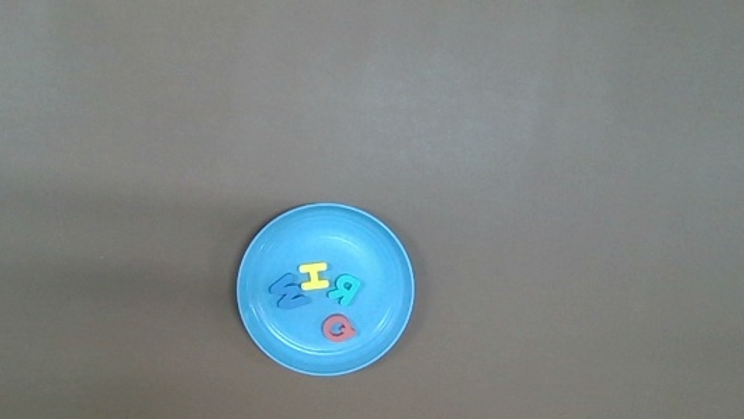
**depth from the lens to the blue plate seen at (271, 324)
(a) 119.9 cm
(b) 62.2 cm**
b

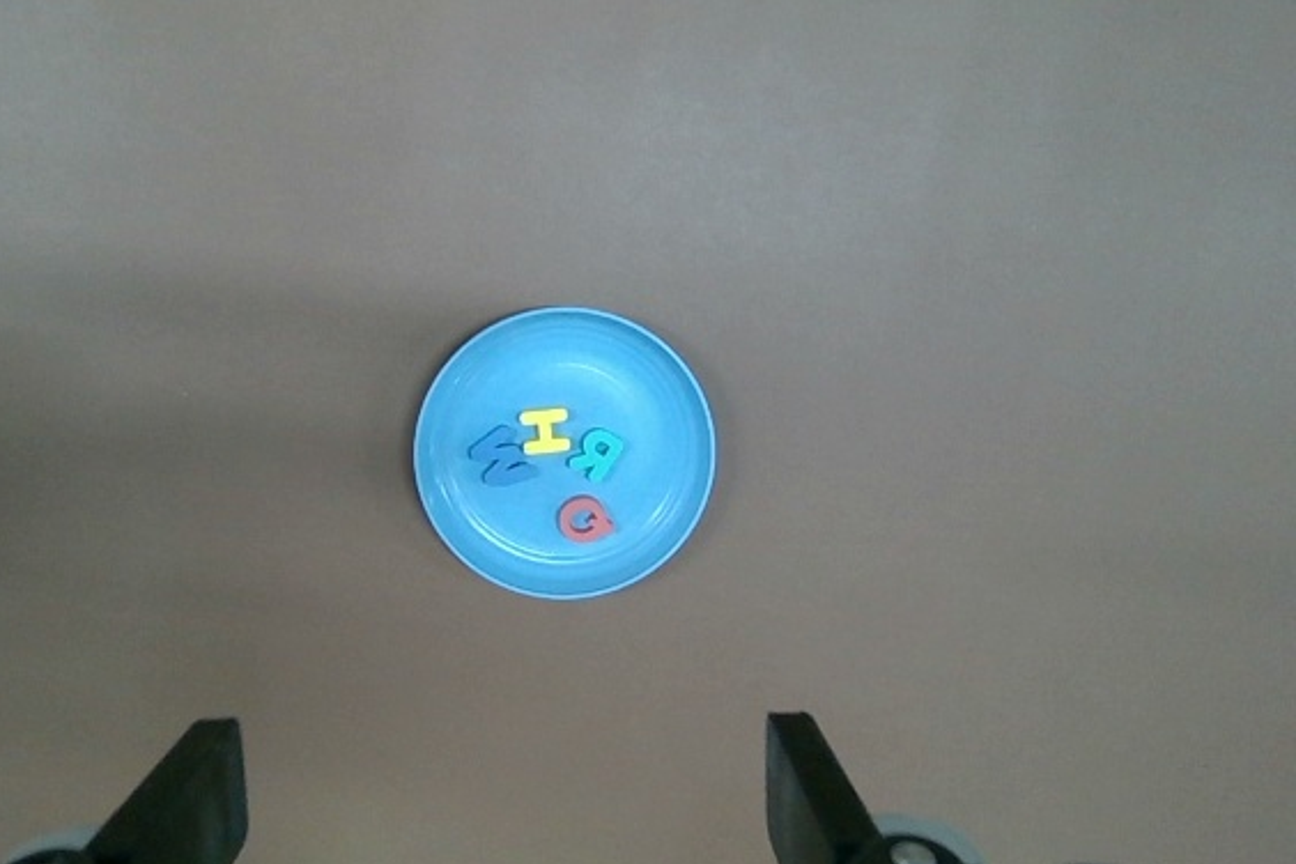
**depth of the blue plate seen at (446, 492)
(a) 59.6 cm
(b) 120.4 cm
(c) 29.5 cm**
a

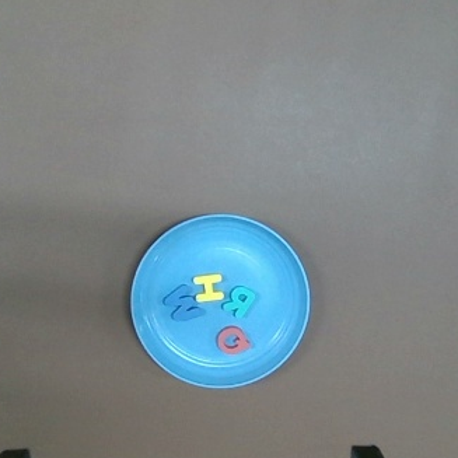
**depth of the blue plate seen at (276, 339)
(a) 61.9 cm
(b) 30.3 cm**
a

